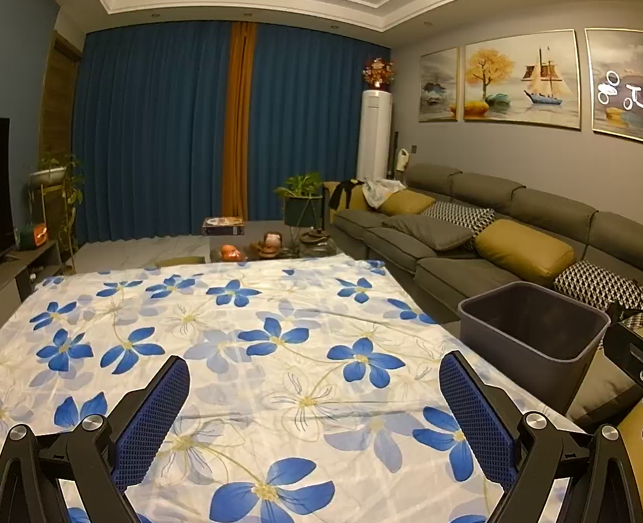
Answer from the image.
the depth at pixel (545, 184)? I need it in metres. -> 1.71
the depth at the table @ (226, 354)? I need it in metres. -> 0.38
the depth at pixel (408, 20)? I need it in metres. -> 2.28
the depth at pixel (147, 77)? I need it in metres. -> 2.38
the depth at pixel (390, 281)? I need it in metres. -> 0.65
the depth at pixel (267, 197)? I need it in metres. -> 3.29
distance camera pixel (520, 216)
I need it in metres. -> 1.77
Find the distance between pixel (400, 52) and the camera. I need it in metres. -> 3.04
